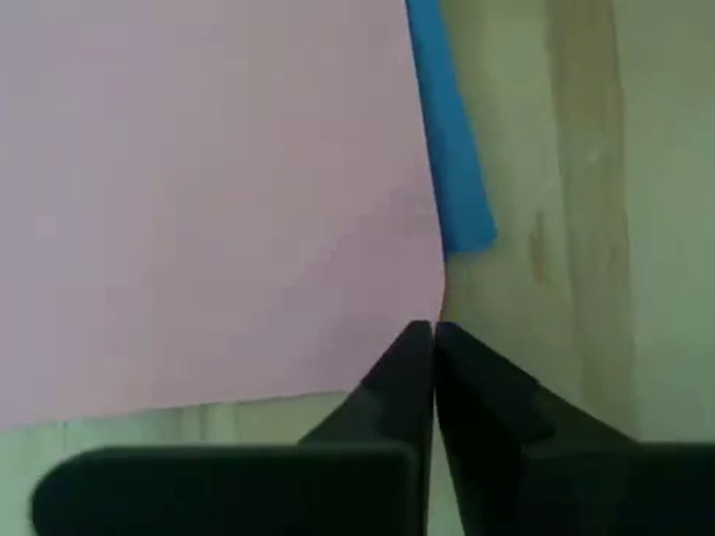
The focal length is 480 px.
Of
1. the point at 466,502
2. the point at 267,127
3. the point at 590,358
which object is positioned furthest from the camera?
the point at 267,127

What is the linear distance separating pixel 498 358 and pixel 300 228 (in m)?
0.059

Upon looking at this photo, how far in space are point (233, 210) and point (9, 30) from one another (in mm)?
85

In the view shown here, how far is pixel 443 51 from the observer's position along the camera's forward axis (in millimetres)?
112

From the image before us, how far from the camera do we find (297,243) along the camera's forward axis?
0.395ft

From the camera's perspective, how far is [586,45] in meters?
0.104

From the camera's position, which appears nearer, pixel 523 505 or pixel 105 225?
pixel 523 505

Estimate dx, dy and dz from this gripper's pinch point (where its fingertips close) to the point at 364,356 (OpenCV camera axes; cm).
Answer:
(-1.6, 0.2, 0.7)

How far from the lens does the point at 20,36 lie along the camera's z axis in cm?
14.0

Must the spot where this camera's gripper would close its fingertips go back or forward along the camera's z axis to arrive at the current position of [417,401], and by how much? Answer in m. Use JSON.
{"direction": "back", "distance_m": 0.040}

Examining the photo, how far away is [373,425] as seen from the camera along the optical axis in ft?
0.202

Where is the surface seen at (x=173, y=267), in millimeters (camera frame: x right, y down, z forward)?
(-47, 0, 128)

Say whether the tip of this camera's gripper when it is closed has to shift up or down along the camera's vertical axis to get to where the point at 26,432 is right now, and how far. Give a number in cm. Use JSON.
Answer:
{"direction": "down", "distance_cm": 2.6}

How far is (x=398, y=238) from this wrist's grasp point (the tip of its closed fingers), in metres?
0.028

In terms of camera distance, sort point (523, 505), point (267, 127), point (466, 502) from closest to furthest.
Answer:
point (523, 505), point (466, 502), point (267, 127)

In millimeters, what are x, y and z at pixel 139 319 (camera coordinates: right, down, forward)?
(-57, 13, 129)

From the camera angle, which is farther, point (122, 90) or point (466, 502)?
point (122, 90)

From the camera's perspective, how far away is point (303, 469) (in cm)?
3.4

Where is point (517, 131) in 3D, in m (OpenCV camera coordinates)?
(0.036, -0.031, 0.107)

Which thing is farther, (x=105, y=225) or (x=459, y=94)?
(x=105, y=225)

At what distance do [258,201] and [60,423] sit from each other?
0.081 metres

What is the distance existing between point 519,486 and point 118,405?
0.111 m

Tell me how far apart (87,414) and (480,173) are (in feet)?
0.390

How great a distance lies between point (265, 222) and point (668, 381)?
0.321 feet

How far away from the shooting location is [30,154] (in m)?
0.137

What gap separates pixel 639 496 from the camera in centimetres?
3.3

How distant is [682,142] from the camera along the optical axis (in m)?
0.097
